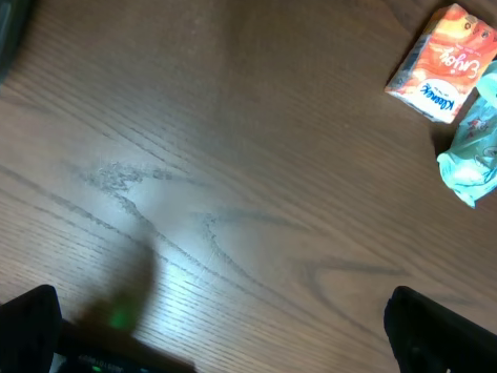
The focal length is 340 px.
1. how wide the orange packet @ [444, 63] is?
Somewhere near 0.055 m.
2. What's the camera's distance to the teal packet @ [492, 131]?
Estimated at 0.275 m.
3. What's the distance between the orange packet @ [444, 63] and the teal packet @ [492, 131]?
Close to 0.073 m.
